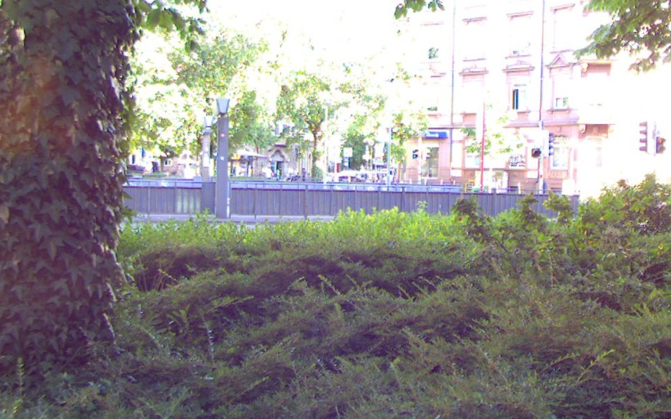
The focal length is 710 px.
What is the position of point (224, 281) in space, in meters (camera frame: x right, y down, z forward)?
(-0.75, 0.47, 4.88)

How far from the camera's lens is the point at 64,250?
345 centimetres

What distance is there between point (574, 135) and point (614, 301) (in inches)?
1663

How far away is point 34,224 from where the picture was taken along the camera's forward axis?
132 inches

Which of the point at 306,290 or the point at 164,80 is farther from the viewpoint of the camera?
the point at 164,80

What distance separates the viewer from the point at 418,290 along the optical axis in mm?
4572

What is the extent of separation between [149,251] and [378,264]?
1950mm

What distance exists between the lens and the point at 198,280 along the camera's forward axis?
15.6ft

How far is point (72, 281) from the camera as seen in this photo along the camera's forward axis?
3.54 metres

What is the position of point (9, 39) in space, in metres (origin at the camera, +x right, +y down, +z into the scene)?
(-1.54, -0.77, 3.36)

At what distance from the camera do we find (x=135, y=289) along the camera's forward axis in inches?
203

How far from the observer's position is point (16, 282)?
3.35 metres

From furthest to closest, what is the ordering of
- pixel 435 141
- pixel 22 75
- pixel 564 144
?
pixel 435 141 > pixel 564 144 > pixel 22 75

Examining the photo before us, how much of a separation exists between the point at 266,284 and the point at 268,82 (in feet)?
107

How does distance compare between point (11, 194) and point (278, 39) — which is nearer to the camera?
point (11, 194)

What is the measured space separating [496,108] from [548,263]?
41463 mm

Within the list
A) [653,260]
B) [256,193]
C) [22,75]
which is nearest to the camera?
[22,75]

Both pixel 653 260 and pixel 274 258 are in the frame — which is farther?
pixel 653 260

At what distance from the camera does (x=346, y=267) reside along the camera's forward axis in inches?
209

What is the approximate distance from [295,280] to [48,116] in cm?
182

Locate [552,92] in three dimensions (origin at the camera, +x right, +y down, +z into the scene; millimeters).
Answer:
(14153, -7315, 46263)

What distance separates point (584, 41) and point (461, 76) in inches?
1540

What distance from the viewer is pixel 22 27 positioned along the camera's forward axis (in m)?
3.34
